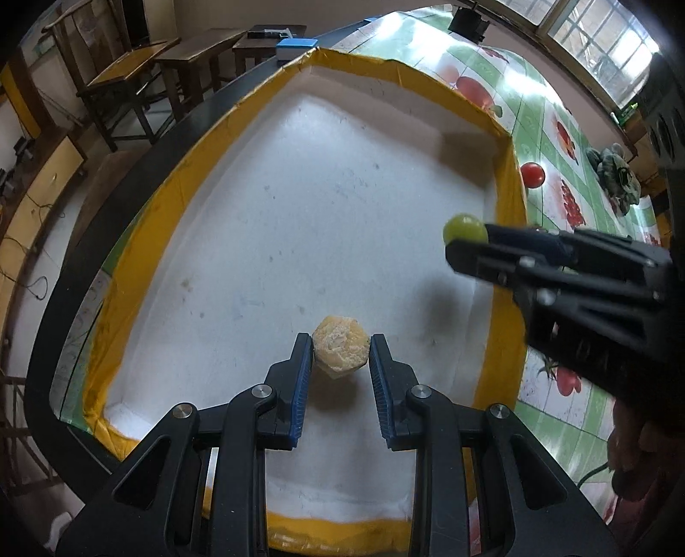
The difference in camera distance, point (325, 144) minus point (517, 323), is 47 millimeters.
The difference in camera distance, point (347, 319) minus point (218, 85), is -921 millimeters.
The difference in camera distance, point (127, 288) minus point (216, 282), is -38 millimeters.
